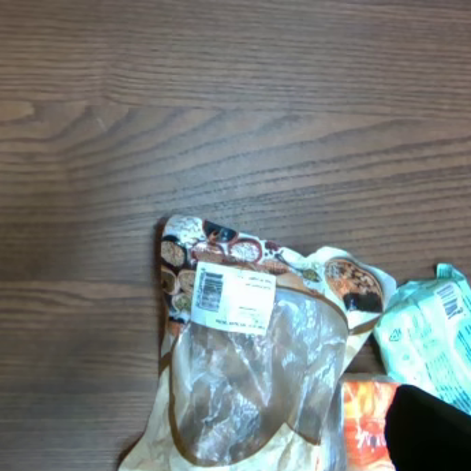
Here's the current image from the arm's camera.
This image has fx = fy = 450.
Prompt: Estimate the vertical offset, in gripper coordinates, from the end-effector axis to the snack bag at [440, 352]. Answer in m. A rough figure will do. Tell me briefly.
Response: Move 0.13 metres down.

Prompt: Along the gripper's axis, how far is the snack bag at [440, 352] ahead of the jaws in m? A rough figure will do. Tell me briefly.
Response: That'd be 0.18 metres.

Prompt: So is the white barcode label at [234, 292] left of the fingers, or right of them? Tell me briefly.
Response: Right, I think.

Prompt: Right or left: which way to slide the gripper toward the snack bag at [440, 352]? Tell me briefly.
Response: I'm going with right.

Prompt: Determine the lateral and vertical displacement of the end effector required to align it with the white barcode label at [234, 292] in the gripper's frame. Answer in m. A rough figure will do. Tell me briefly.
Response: You'd move 0.04 metres to the right and 0.07 metres down.

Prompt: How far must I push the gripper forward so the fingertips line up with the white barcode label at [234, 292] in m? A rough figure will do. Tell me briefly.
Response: 0.16 metres or so.

